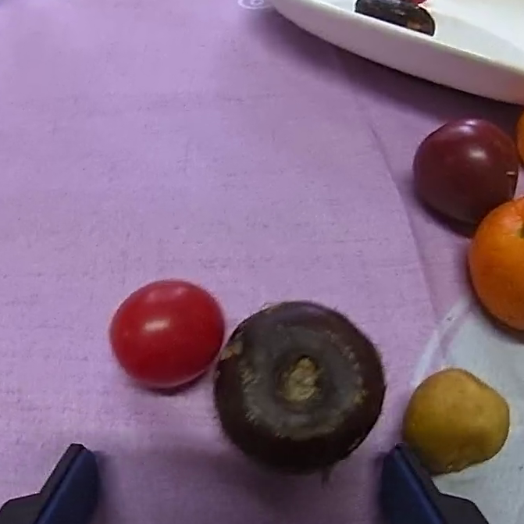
Which of the small red tomato at x=169, y=326 or the yellow fruit at x=455, y=425 could be slid left, as the camera sees it, without getting any closer to the other?
[A] the yellow fruit
[B] the small red tomato
=> B
If the robot clears objects from left to right in the image, which does it pick first, the yellow fruit at x=455, y=425 or the dark brown fruit at x=299, y=379?
[A] the dark brown fruit
[B] the yellow fruit
=> A
If the robot turns its camera a little to the left, does the white plate at x=503, y=40 move toward the middle of the view?
[A] no
[B] yes
=> A
A mislabeled point sits on the dark brown fruit at x=299, y=379 although it was supposed to mark the small red tomato at x=169, y=326. Is the mistake an offset to the right or left?
[A] right
[B] left
=> A
Treating the picture as a map oriented with south at the top, which is further south: the small red tomato at x=169, y=326 or the yellow fruit at x=455, y=425?
[A] the small red tomato
[B] the yellow fruit
=> A
